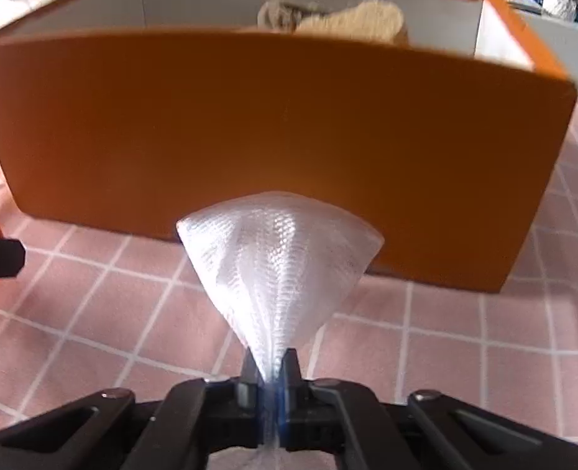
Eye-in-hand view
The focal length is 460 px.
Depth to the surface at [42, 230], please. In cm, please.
~25.5 cm
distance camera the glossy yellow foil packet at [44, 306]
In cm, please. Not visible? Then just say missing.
missing
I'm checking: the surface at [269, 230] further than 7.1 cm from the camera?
yes
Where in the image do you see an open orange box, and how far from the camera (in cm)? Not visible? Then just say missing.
[256, 129], 19.2 cm
